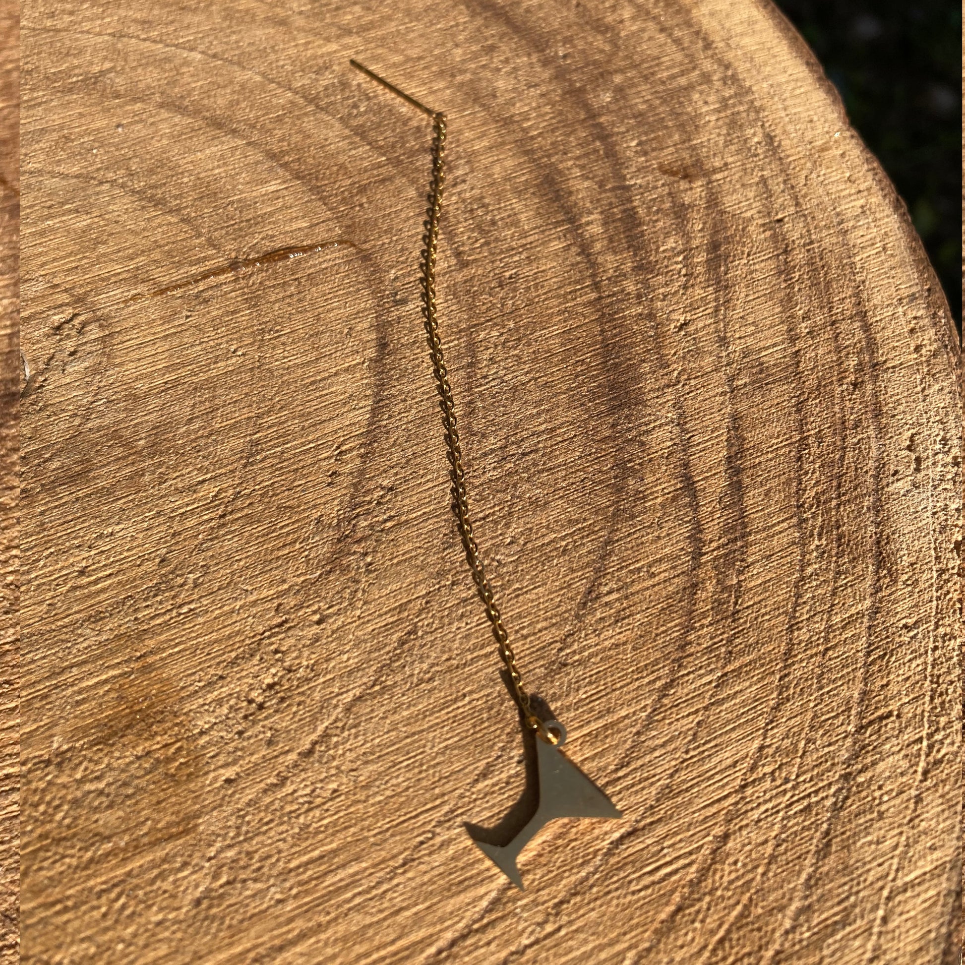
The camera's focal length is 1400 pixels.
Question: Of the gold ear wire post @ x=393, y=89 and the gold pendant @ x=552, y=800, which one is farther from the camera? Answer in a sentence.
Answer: Of the gold pendant @ x=552, y=800 and the gold ear wire post @ x=393, y=89, the camera is farther from the gold ear wire post.

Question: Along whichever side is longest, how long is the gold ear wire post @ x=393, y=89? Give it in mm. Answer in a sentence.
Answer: Physically, the gold ear wire post @ x=393, y=89 is about 13 millimeters in length.

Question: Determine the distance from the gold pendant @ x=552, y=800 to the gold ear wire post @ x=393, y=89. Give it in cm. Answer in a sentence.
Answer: The distance from the gold pendant @ x=552, y=800 to the gold ear wire post @ x=393, y=89 is 9 centimeters.

